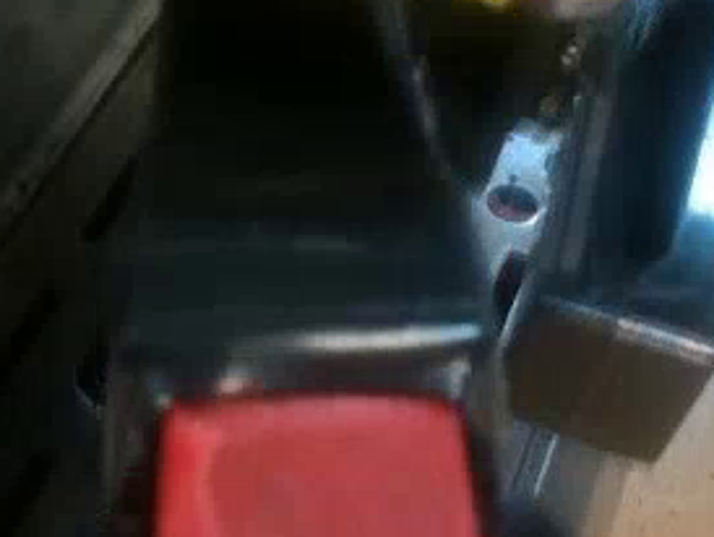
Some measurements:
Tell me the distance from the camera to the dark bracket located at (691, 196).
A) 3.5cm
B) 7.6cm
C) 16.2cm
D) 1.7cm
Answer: C
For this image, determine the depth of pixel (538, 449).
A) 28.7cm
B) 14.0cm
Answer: A
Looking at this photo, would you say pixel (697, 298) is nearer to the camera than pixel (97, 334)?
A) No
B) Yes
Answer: B
